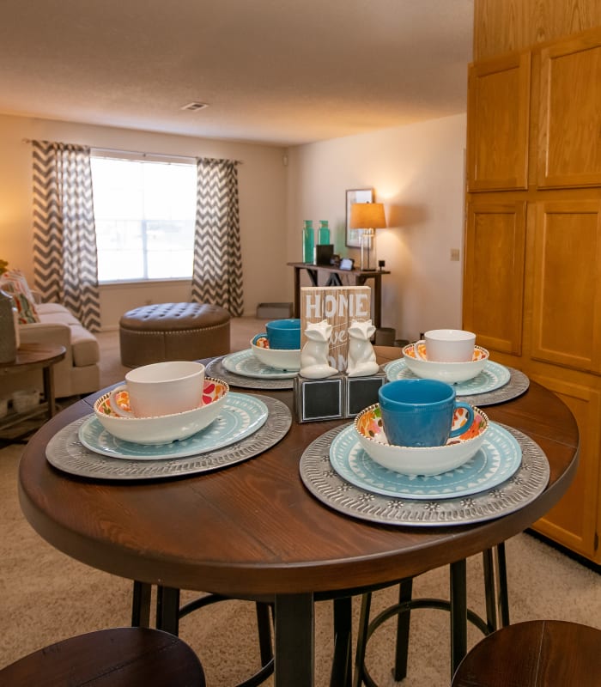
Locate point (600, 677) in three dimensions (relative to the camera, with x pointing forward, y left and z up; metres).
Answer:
(0.84, -0.44, -0.49)

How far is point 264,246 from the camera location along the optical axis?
26.0ft

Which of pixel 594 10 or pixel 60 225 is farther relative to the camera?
pixel 60 225

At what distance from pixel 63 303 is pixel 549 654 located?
20.7 feet

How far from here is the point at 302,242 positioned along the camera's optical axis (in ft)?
24.4

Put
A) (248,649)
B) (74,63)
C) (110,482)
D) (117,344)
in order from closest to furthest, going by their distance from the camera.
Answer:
1. (110,482)
2. (248,649)
3. (74,63)
4. (117,344)

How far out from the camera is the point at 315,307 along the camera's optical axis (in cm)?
114

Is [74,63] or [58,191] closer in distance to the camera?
[74,63]

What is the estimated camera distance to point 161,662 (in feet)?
3.04

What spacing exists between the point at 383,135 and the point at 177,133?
2445mm

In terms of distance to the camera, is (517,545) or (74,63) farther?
(74,63)

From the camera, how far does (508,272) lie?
2197mm

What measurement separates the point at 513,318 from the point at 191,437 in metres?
1.60

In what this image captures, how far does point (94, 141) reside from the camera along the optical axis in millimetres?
6375

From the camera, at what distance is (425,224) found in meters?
5.78

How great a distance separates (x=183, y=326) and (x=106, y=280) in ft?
8.46

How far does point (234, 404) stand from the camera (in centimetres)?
111

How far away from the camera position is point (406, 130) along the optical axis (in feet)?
19.4

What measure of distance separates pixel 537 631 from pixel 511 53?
6.25 ft

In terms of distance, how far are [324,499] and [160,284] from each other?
21.9 feet

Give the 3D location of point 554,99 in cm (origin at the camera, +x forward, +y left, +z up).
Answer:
(194, -86, 83)

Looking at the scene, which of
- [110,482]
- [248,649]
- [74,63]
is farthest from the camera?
[74,63]

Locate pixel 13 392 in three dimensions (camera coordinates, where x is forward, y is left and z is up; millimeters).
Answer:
(3574, 1800, -304)
